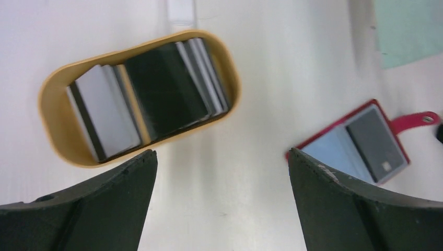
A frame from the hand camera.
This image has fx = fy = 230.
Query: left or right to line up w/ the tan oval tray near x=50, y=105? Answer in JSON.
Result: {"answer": "left"}
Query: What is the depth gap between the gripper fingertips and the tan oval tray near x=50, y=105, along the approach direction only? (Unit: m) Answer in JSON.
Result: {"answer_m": 0.073}
